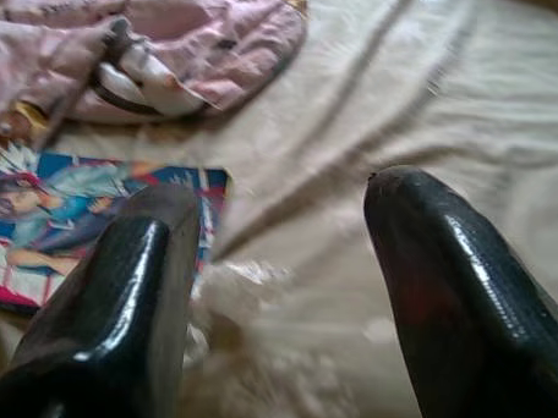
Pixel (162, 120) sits 0.496 metres from the camera.
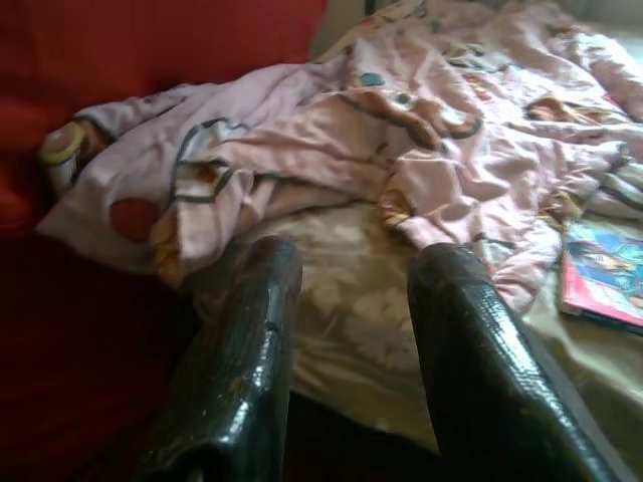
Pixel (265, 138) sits 0.542 metres from the camera.
